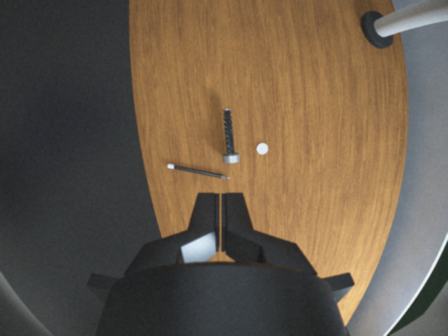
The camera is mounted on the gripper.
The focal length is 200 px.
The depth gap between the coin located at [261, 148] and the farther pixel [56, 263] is 109.9 centimeters.
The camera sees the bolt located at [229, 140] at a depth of 34.2 centimeters.
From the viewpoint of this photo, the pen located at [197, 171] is 37.3 centimeters away.
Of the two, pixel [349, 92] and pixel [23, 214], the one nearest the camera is pixel [349, 92].
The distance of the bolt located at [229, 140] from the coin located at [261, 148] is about 6.7 centimeters.
